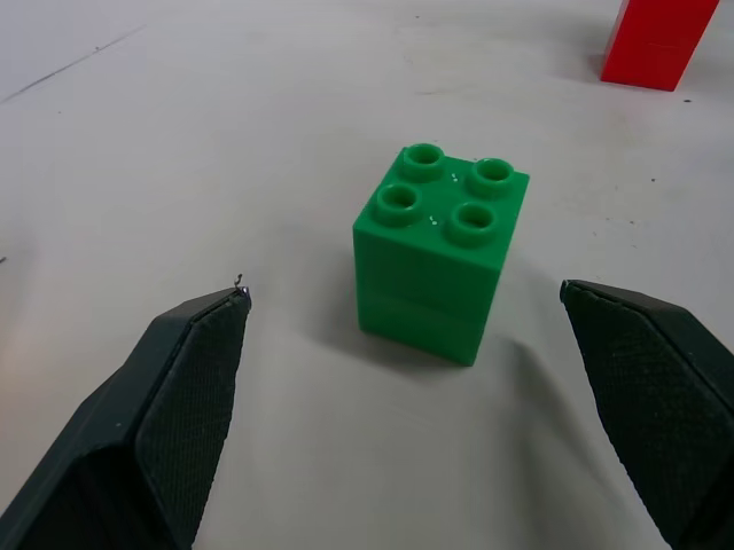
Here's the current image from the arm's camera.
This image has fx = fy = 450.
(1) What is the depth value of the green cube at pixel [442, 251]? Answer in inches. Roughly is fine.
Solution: Close to 4 in.
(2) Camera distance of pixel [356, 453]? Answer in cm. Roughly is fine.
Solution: That's 10 cm.
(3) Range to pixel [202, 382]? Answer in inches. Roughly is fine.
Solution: 3 in.
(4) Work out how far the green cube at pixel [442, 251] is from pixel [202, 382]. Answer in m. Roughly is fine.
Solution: Around 0.05 m.
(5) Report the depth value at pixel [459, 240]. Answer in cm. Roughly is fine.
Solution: Looks like 9 cm.
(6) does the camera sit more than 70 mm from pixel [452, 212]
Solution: Yes.
